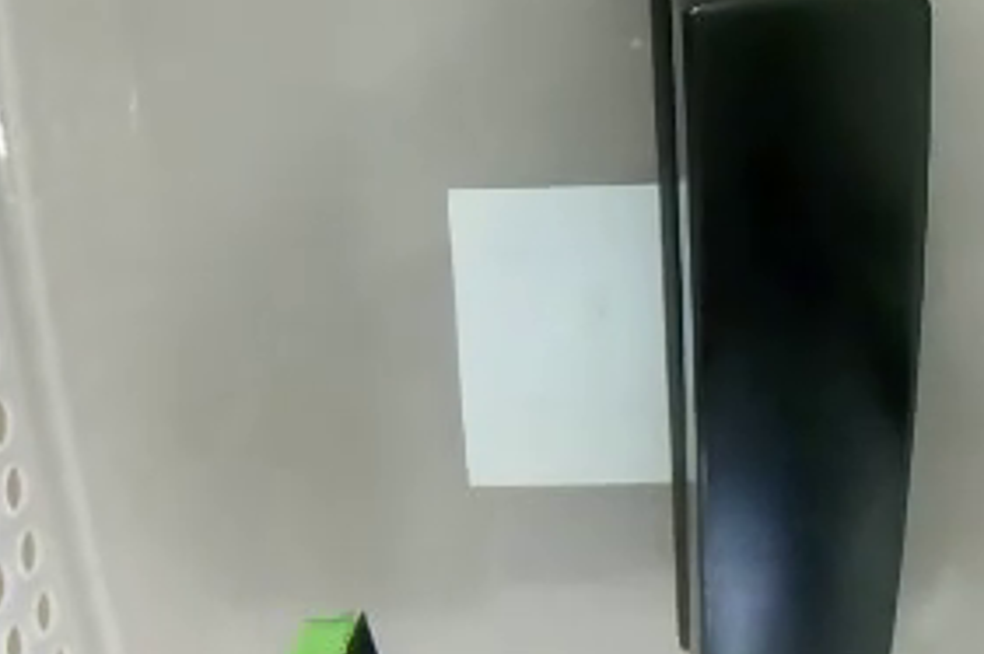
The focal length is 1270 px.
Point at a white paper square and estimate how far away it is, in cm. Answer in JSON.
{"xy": [555, 330], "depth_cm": 20.0}
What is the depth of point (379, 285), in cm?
19.7
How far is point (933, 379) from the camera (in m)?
0.202
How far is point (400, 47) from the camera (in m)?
0.187
